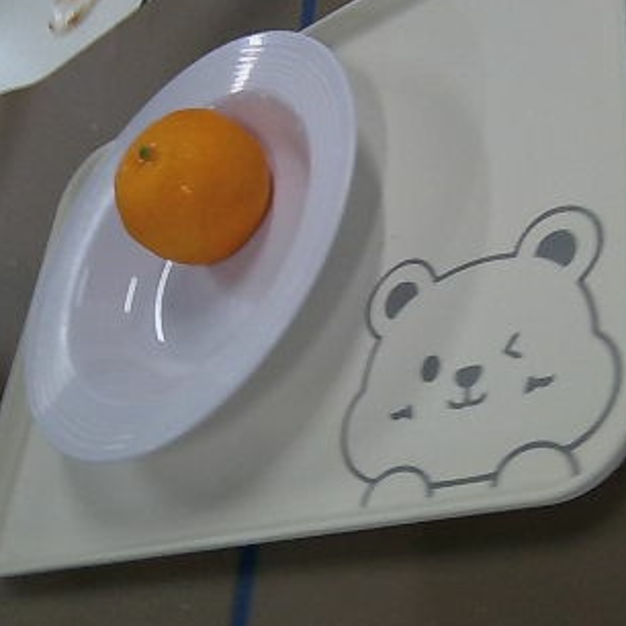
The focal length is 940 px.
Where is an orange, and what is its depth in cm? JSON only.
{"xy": [193, 181], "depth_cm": 41.0}
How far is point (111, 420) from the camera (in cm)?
42.8
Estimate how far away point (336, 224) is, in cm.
38.2
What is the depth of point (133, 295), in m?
0.47
